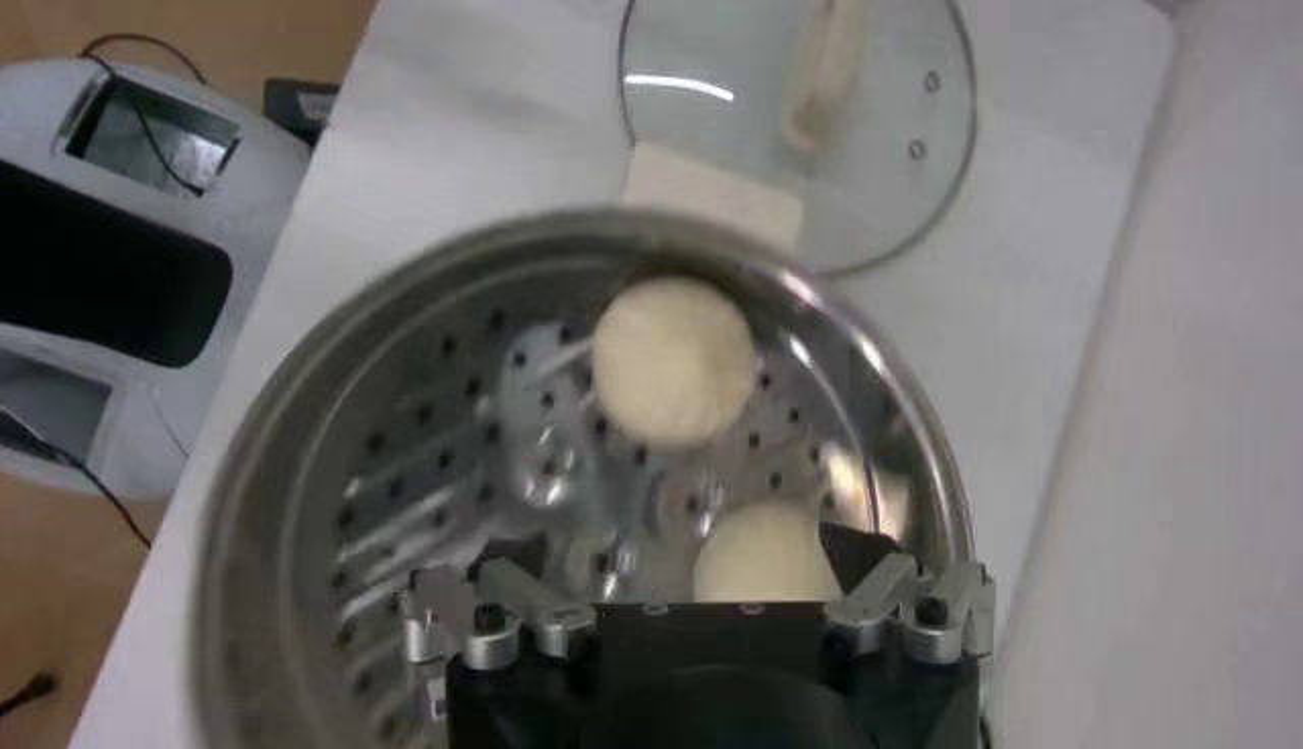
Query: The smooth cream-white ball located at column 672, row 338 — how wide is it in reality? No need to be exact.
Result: The real-world width of the smooth cream-white ball located at column 672, row 338 is close to 7 cm.
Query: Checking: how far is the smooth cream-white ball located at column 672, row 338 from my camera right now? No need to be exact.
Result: The depth of the smooth cream-white ball located at column 672, row 338 is 28 cm.
